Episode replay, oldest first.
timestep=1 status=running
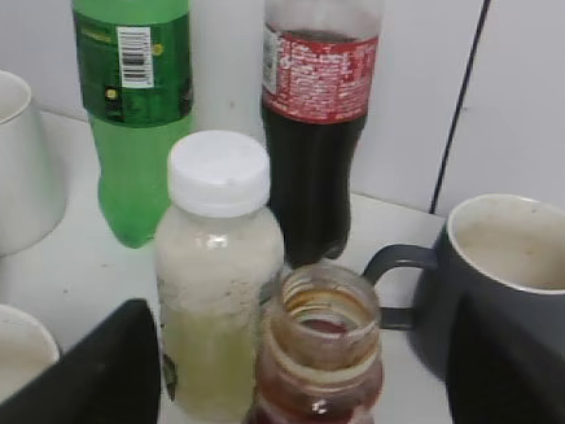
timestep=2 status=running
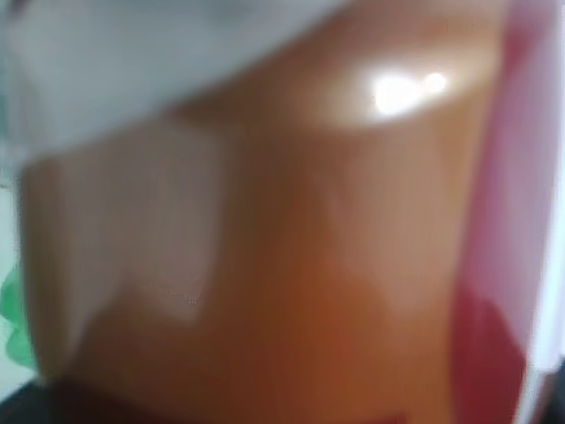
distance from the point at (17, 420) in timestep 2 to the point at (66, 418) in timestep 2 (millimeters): 6
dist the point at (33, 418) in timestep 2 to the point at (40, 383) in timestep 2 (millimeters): 9
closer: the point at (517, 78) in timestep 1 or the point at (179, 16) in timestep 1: point at (179, 16) in timestep 1
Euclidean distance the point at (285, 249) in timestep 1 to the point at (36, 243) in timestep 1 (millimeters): 157
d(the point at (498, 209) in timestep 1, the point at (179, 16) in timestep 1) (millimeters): 193
